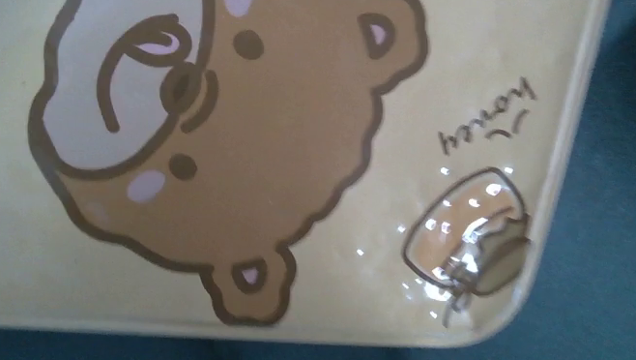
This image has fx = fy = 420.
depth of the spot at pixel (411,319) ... 10.2 cm
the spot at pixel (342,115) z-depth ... 9.1 cm
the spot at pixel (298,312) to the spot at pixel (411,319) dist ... 2.8 cm
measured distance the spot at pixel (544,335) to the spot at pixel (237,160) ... 10.1 cm
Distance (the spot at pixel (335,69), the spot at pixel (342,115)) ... 1.0 cm
